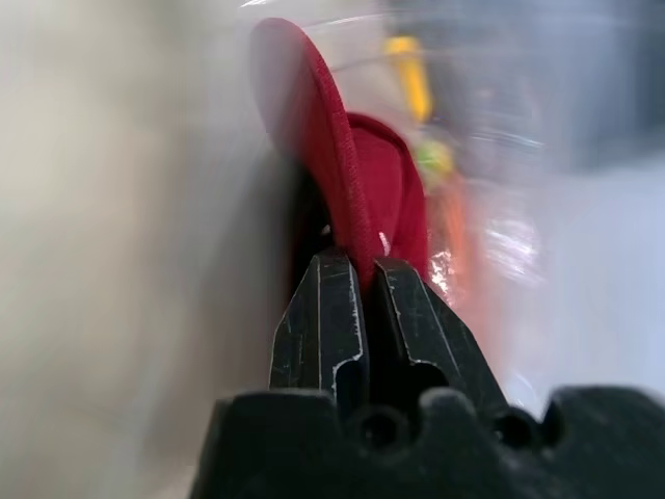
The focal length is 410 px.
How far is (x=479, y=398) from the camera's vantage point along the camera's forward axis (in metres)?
0.061

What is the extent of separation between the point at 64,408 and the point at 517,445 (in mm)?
112

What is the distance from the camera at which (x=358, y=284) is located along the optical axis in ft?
0.277

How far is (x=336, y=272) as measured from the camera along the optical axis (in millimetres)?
79

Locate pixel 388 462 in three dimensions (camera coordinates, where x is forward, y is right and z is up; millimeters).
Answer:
(52, 8, -27)

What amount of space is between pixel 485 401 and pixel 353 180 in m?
0.053

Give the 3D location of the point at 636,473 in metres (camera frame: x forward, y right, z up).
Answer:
(0.049, 0.037, -0.027)

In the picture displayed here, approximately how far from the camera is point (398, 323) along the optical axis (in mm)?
69

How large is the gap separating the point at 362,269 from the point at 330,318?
0.019 metres

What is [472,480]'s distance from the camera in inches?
1.93

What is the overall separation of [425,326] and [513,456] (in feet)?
0.074

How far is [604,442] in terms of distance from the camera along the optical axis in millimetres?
53

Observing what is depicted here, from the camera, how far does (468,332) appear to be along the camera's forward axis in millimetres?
69

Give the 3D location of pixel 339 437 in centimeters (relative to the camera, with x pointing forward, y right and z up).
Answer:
(5.6, 0.2, -2.6)

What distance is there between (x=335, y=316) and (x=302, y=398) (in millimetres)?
15

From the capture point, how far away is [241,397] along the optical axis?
0.061m

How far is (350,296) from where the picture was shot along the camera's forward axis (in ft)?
0.241
